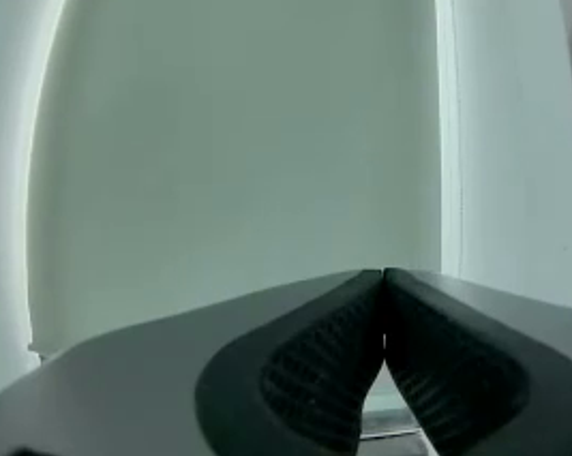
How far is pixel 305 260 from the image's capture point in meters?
0.573

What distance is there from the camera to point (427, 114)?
0.507m

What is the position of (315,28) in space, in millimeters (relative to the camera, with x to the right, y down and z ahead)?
(38, -353, 509)

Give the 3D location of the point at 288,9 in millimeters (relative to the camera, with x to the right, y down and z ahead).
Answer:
(-17, -391, 509)

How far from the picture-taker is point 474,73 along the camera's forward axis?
40.1 centimetres

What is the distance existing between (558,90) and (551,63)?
41 mm

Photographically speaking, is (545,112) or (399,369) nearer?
(399,369)

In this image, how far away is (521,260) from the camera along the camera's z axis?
35.4 cm

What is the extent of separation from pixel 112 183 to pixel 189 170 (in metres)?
0.155

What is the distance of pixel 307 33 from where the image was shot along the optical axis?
512mm

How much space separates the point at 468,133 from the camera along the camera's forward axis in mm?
443

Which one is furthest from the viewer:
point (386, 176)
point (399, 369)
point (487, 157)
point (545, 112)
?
point (386, 176)

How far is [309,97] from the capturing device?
52.9 cm

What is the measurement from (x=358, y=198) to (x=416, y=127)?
0.535ft

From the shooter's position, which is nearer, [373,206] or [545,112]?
[545,112]

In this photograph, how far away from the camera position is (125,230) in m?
0.607

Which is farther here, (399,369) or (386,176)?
(386,176)

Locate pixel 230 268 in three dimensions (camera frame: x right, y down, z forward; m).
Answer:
(-0.095, 0.070, 0.592)

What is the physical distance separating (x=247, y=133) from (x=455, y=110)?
1.199 ft

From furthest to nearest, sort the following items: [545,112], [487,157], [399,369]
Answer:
[487,157] → [545,112] → [399,369]

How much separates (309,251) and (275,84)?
0.294 metres

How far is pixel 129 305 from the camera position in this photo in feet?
2.064

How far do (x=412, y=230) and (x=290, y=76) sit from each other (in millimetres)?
348
